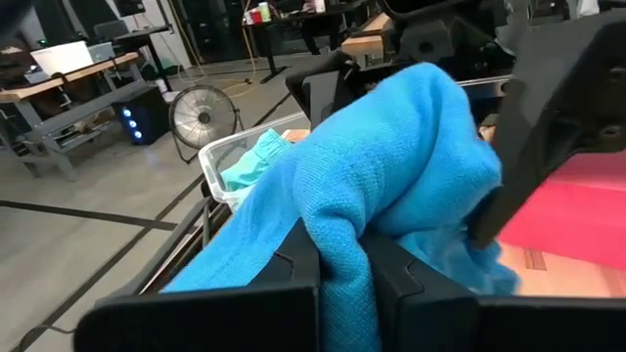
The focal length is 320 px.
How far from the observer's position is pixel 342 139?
0.289ft

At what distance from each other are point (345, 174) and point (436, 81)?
0.04 m

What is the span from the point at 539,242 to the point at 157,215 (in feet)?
7.28

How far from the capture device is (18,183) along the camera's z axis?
119.35 inches

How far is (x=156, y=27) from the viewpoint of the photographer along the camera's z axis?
12.265ft

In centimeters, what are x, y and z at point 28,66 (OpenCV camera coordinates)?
(-267.8, -105.2, 293.5)

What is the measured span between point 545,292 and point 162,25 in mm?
4676

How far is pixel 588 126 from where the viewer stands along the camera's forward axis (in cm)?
12.6

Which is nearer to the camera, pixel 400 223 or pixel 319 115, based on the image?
pixel 400 223

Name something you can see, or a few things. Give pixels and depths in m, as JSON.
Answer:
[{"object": "bright blue cloth", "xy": [333, 230], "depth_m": 0.077}]

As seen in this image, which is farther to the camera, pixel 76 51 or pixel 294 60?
pixel 294 60

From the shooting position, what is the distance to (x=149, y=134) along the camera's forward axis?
327.4 centimetres

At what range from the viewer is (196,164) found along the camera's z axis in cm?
271.4

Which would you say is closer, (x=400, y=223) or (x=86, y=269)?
(x=400, y=223)

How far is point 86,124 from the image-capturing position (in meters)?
3.25

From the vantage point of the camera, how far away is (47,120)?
108.57 inches

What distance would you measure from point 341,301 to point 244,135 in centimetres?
48.9

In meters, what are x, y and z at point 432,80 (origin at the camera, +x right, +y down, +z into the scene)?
(0.037, -0.031, 0.098)
